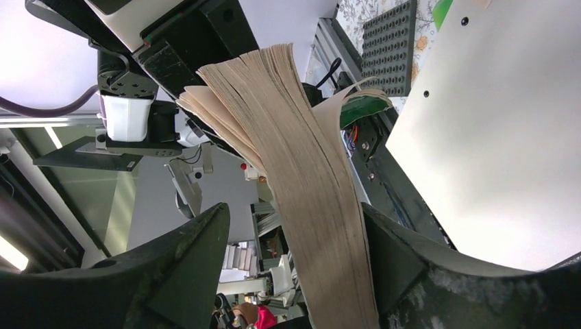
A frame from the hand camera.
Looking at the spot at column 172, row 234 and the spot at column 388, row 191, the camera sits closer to the spot at column 172, row 234.
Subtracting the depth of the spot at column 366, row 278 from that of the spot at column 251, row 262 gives two hundred ten centimetres.
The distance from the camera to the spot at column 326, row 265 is ten centimetres.
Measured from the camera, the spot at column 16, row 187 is two hundred fifty-eight centimetres away.
